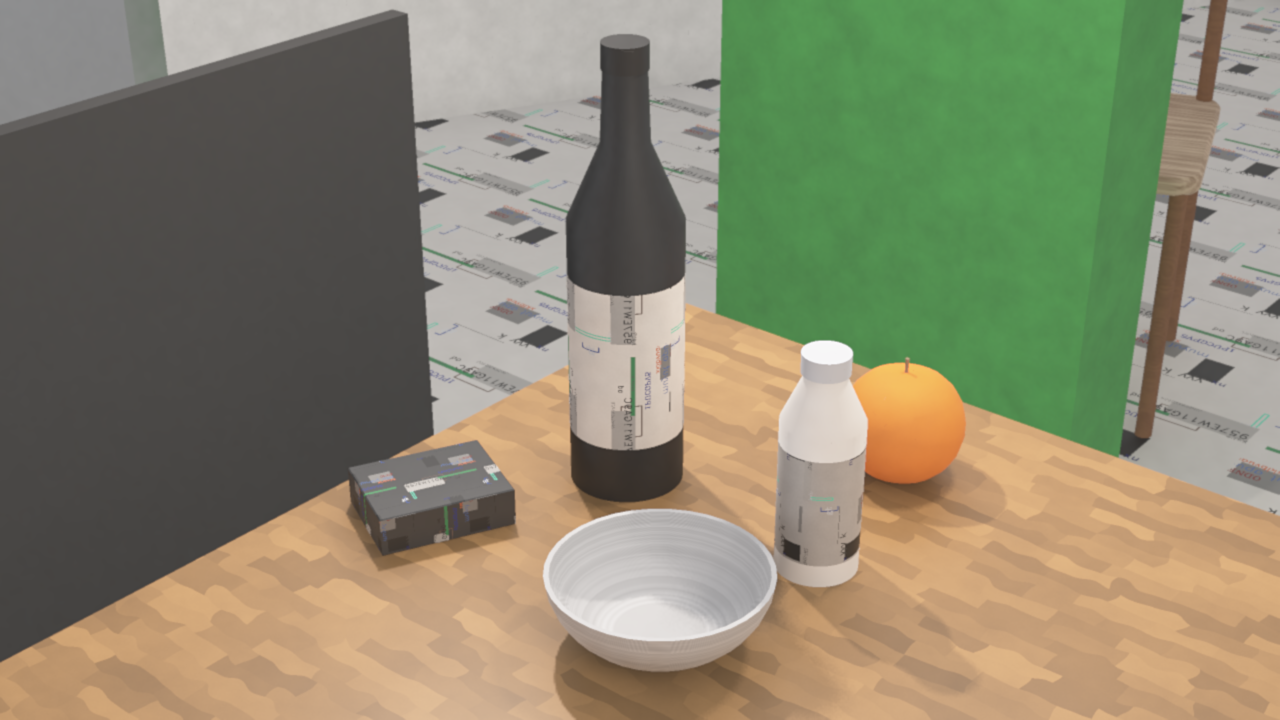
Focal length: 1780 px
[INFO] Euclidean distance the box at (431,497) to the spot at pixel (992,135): 1.31 m.
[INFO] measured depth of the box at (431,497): 1.13 m.
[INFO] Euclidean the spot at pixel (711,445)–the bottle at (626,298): 0.18 m.
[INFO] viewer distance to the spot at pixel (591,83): 4.47 m.
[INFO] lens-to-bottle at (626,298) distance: 1.10 m.
